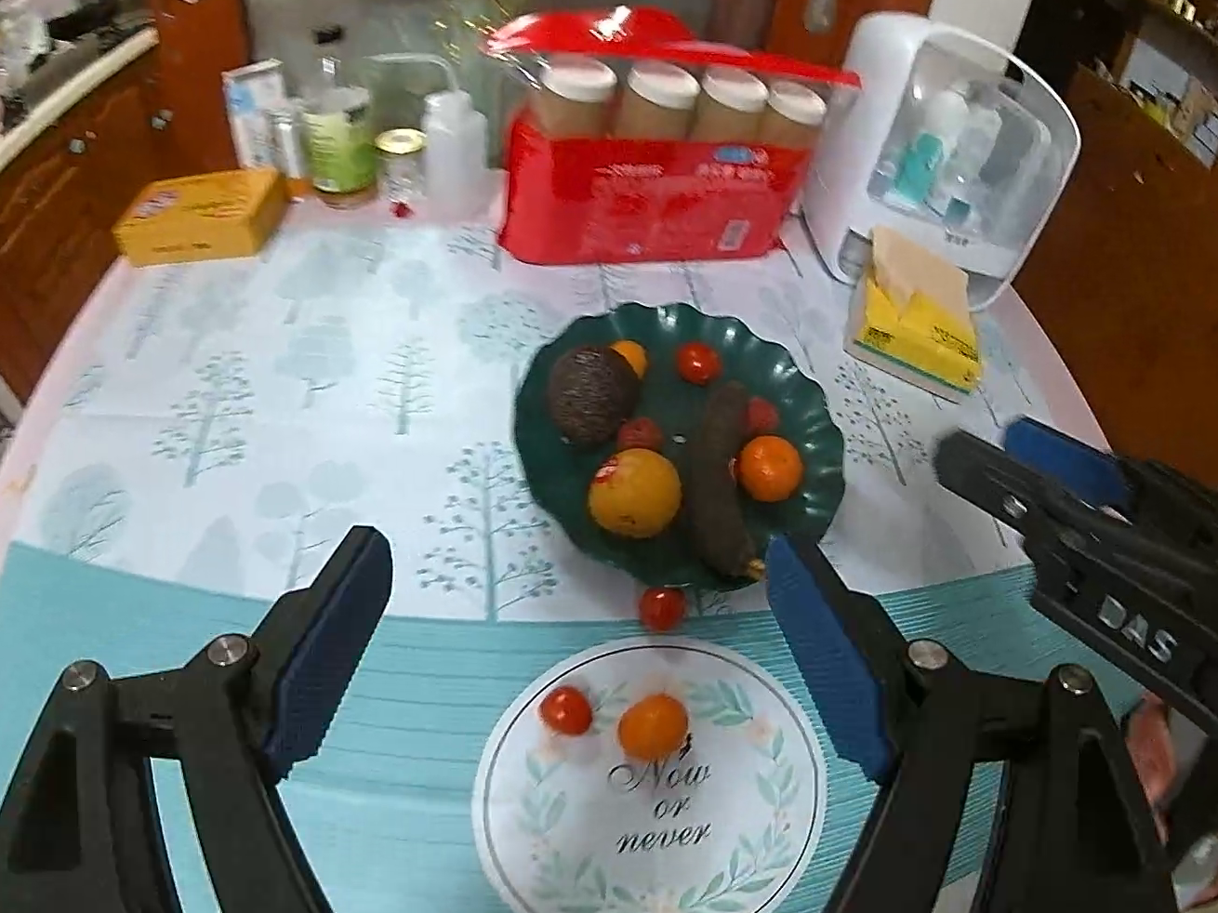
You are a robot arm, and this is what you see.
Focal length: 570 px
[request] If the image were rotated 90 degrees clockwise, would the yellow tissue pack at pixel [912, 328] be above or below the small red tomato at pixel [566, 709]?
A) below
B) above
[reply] A)
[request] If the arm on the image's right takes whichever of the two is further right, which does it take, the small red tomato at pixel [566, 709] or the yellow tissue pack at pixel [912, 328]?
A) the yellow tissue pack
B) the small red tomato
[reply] A)
